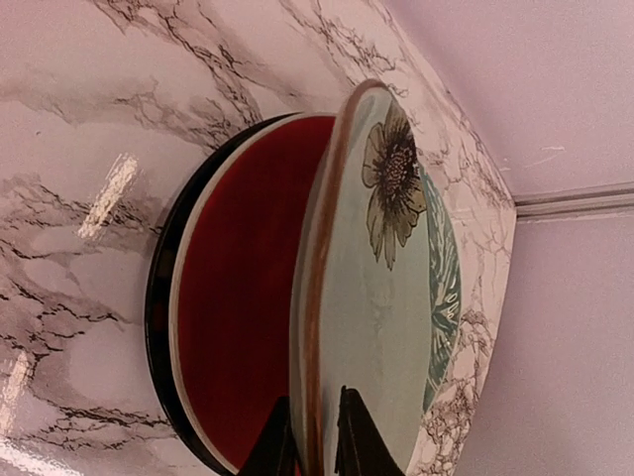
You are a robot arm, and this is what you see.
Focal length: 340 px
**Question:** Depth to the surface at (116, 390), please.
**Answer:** approximately 12.9 cm

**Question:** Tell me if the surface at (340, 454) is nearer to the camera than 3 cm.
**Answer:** nope

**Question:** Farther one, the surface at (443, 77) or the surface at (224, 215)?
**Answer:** the surface at (443, 77)

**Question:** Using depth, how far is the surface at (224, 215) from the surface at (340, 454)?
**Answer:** approximately 9.7 cm

